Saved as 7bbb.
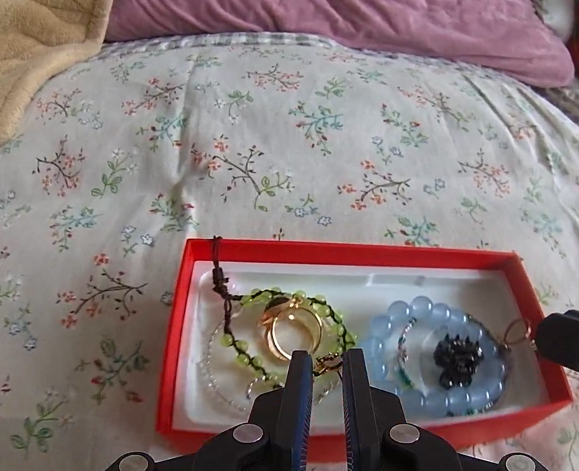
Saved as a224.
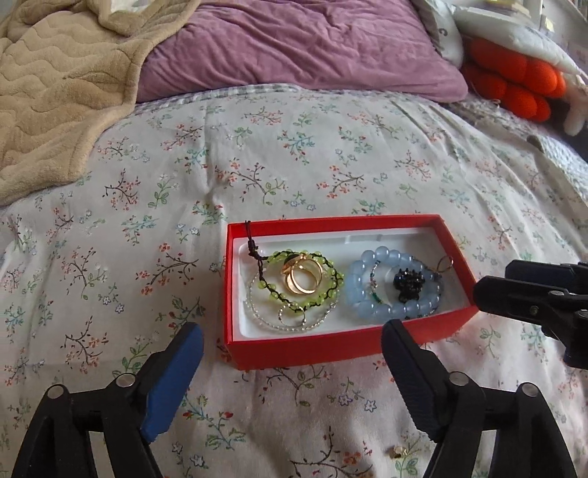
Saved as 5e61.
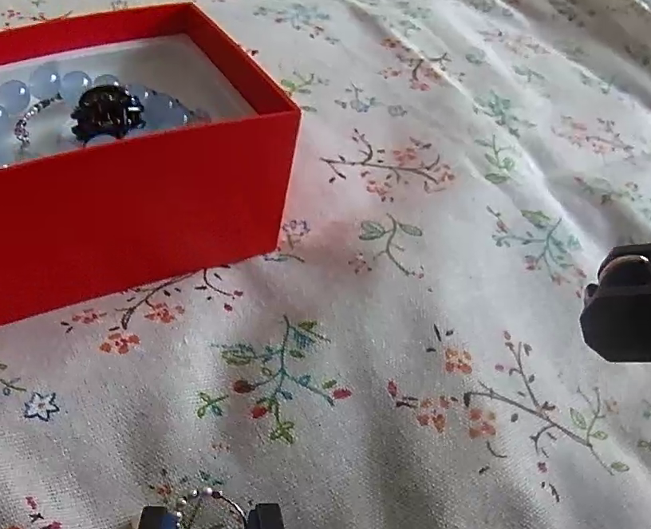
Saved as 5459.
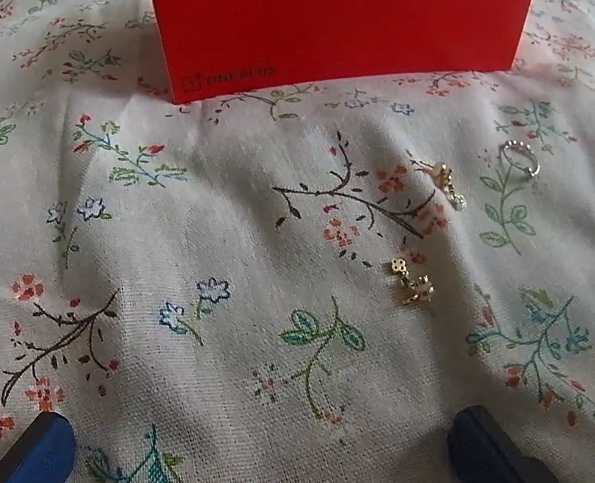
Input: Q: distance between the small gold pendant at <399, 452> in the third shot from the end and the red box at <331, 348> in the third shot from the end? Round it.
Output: The distance is about 4 inches.
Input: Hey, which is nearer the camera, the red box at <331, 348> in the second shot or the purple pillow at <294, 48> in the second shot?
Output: The red box is in front.
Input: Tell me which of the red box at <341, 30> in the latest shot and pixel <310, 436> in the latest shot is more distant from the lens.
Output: The more distant is the red box at <341, 30> in the latest shot.
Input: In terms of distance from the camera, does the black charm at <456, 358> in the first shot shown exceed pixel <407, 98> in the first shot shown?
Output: No
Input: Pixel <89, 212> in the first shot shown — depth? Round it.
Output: Roughly 10 inches.
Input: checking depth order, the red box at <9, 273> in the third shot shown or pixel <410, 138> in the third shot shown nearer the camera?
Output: Closer: the red box at <9, 273> in the third shot shown
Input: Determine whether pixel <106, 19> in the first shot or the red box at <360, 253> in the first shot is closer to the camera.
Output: The red box at <360, 253> in the first shot is in front.
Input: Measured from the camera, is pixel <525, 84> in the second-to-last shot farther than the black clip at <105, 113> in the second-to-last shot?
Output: Yes
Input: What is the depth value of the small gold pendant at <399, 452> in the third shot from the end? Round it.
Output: The small gold pendant at <399, 452> in the third shot from the end sits about 5 inches away.
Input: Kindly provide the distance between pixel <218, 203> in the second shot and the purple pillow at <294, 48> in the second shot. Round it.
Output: ~16 inches
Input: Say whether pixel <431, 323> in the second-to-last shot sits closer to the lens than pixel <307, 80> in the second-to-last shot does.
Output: Yes
